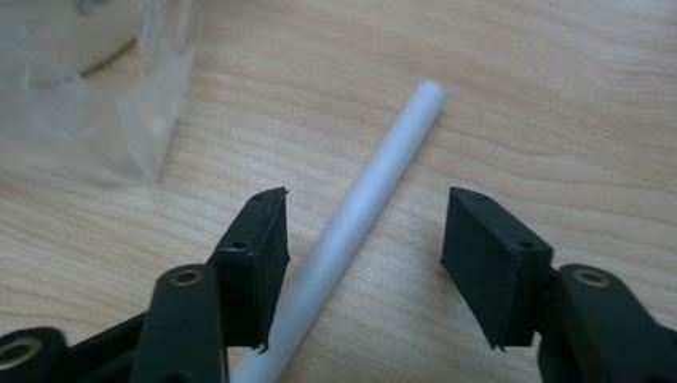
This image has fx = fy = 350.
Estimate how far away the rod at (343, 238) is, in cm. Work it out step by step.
Real span ≈ 1.2 cm
Opposite edges: (326, 228), (358, 247)
Span in pixels = √((358 - 326)² + (247 - 228)²) = 37 px
Depth = focal length · real span / span in pixels = 350 · 1.2 / 37 = 11.4 cm
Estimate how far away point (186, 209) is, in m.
0.127
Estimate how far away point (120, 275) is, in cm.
11.9
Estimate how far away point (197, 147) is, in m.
0.137
